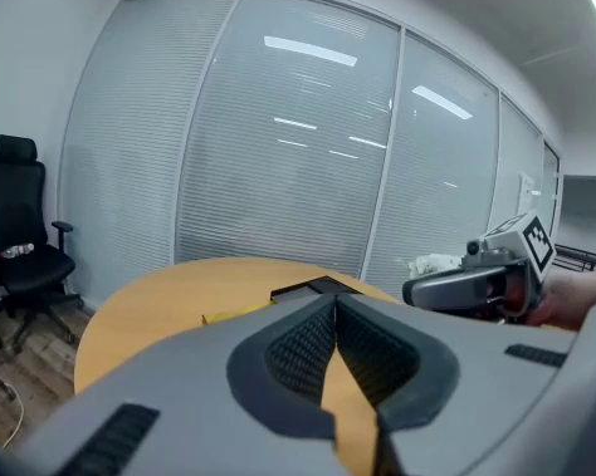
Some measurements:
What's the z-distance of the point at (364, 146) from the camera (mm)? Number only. 912
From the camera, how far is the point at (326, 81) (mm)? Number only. 804
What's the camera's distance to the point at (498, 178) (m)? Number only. 1.001
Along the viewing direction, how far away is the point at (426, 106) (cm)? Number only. 84.2
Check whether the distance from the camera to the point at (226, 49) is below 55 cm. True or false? False.
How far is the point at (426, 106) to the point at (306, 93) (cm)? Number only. 78.4
